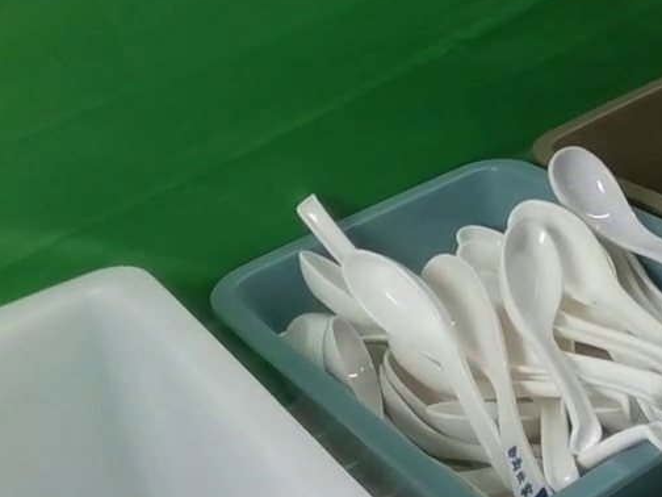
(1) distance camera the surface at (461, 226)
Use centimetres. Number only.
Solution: 77.5
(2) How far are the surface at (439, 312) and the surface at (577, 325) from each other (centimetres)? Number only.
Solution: 7.2
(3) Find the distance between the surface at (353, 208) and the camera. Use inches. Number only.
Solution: 29.9
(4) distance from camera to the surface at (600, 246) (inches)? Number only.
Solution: 24.8
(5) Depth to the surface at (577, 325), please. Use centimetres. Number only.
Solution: 60.1
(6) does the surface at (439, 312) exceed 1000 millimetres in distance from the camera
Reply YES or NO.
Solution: NO.
